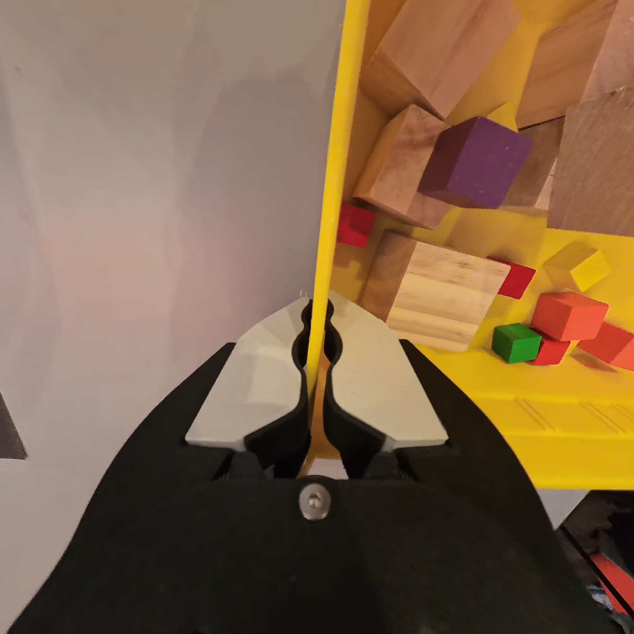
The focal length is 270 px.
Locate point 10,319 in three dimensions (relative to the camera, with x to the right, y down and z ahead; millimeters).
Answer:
(-204, 2, 177)

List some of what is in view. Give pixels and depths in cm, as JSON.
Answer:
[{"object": "wooden cube", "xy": [397, 163], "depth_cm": 11.8}, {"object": "grey tabletop", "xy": [155, 172], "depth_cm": 14.9}, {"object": "yellow box", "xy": [329, 192], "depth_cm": 7.2}]

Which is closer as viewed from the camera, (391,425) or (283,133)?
(391,425)

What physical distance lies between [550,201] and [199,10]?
0.18 m

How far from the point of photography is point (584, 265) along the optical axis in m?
0.16

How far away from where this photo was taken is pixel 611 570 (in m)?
1.70

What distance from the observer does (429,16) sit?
0.10 m

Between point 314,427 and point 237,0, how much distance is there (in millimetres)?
199

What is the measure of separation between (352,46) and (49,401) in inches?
11.40

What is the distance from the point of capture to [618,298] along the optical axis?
0.631 ft

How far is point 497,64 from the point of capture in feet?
0.42

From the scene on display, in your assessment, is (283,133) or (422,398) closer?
(422,398)

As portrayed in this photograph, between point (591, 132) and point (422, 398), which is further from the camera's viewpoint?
point (591, 132)

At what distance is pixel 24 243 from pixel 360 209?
0.651 ft

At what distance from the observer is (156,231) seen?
0.530 ft

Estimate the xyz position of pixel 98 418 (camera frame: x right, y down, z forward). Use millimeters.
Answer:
(-178, 82, 217)

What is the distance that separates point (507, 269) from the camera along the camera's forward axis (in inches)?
5.28

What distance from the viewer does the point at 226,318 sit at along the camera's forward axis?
189 millimetres
